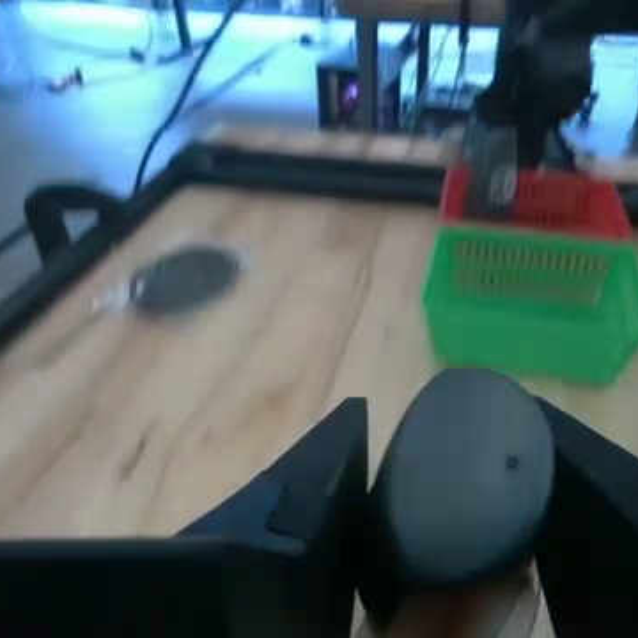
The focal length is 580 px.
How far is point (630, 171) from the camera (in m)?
0.659
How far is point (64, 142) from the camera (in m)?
2.870
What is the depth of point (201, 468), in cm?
33.8
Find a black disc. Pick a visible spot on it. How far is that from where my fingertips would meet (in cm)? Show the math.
Where the fingertips would meet: pixel (448, 425), depth ≈ 11.0 cm
Black disc: pixel (185, 280), depth ≈ 48.5 cm
Ahead = object depth − fingertip depth = 48.5 − 11.0 = 37.5 cm
Right of the fingertips ≈ -18.7 cm
Down from the fingertips ≈ -5.6 cm
Distance = √(ahead² + right² + down²) = √(37.5² + (-18.7)² + (-5.6)²) = 42.3 cm
